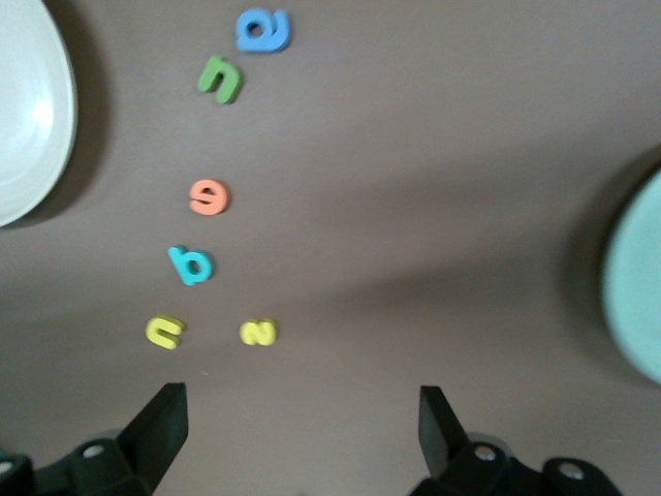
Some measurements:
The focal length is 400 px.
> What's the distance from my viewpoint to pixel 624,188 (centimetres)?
Somewhere near 27.6 centimetres.
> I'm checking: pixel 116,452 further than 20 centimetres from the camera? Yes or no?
no
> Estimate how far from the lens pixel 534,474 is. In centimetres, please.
It's roughly 10.3 centimetres from the lens.
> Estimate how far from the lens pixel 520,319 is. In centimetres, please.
Approximately 30.5 centimetres.
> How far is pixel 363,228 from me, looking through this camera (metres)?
Roughly 0.293 metres from the viewpoint.
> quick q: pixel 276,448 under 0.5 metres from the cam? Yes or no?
yes
